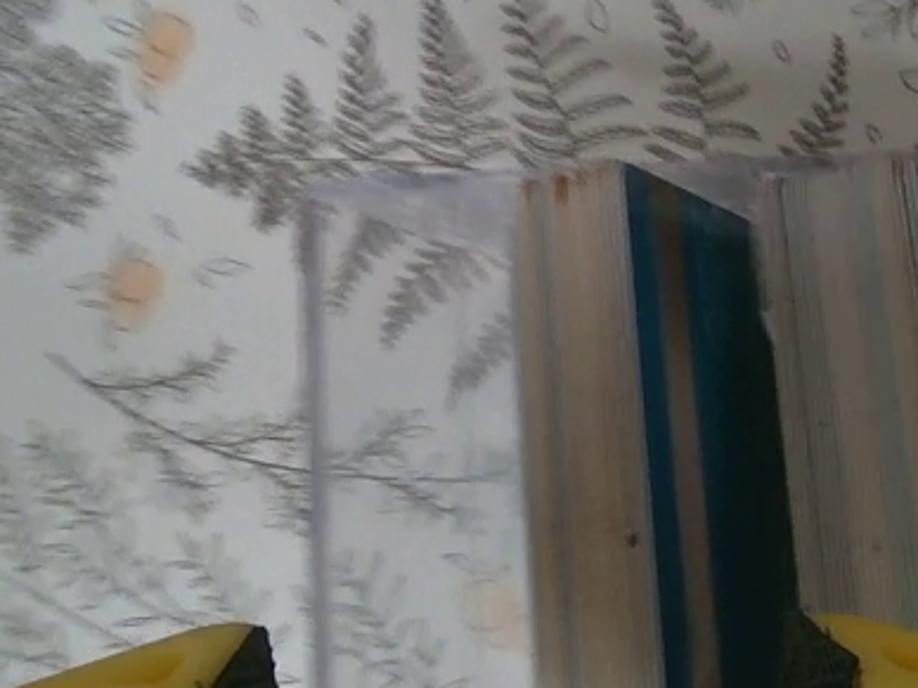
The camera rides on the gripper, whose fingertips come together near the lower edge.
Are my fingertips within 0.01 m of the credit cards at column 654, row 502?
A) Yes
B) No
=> B
